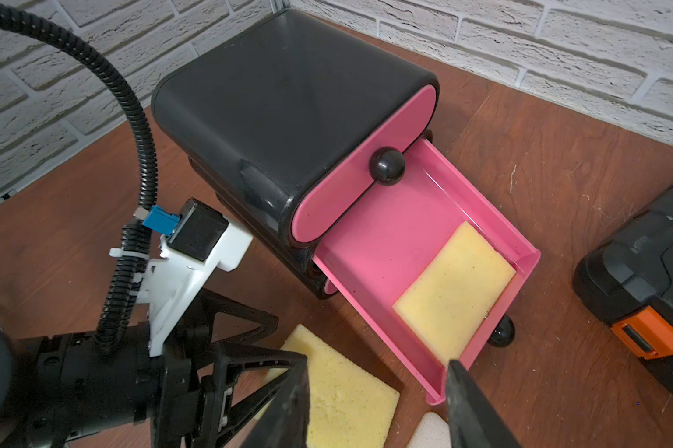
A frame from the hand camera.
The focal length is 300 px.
<question>Would the left arm have the shorter reach to the yellow sponge, if arms stood at the photo's left and right edges?</question>
<answer>No</answer>
<question>To back off from the yellow sponge, should the gripper head right or left in the camera's view?</question>
<answer>Left</answer>
